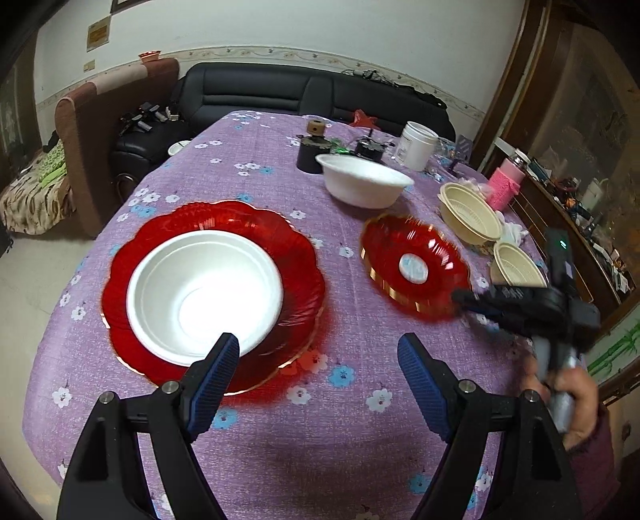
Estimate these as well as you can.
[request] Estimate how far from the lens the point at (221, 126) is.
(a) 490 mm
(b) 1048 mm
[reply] a
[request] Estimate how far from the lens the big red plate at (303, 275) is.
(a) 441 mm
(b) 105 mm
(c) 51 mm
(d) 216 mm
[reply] d
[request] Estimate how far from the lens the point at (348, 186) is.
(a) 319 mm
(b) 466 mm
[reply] a
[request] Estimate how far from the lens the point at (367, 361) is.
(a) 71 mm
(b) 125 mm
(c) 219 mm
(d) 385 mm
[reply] c
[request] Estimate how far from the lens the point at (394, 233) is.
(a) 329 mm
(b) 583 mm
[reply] a
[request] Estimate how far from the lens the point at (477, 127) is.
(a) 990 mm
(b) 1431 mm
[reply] b
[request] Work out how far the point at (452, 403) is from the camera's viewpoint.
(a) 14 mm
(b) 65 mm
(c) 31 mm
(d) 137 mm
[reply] b
